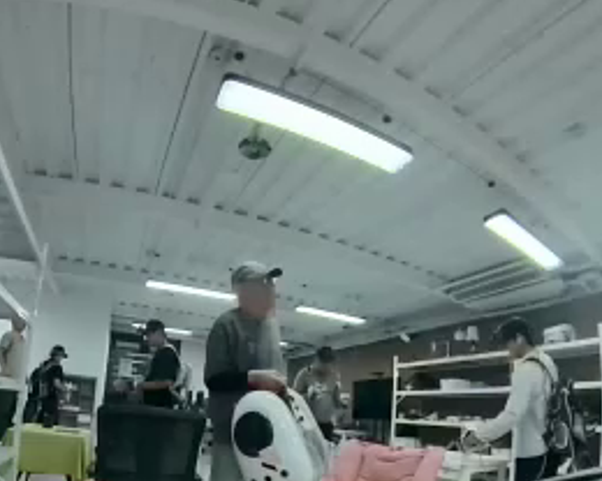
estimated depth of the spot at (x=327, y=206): 3.43 metres.
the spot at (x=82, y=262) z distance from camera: 4.20 metres.
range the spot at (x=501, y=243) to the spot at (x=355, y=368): 3.16 metres.
